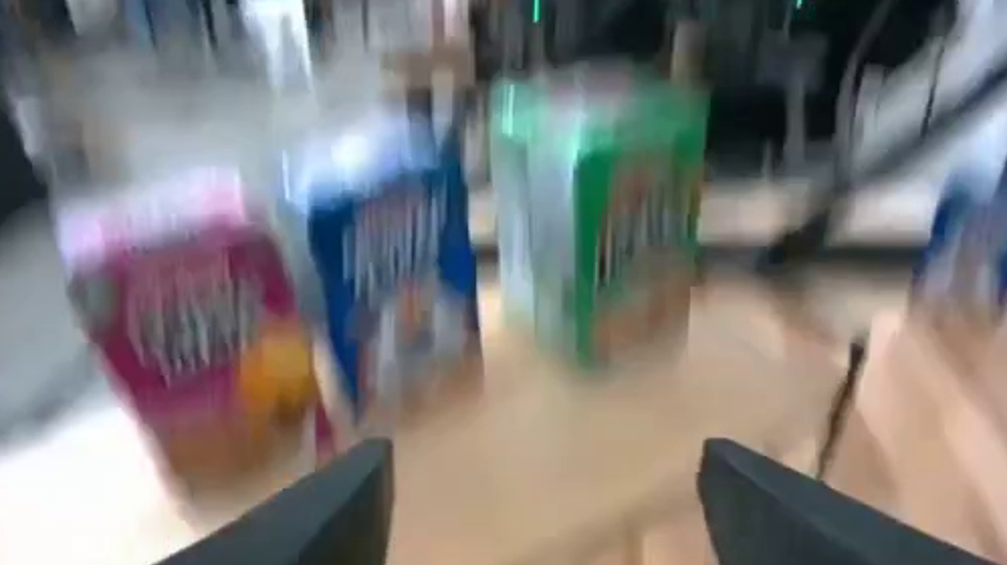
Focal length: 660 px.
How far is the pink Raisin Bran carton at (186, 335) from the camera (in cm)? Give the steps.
True size ≈ 6.9 cm
Edges: (108, 361), (292, 301)
Size in the image = √((292 − 108)² + (361 − 301)²) = 194 px
Distance from the camera = focal length × true size / size in the image = 660 × 6.9 / 194 = 23.5 cm
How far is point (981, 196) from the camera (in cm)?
54.7
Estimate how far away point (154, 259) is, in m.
0.227
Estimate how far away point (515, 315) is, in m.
0.387
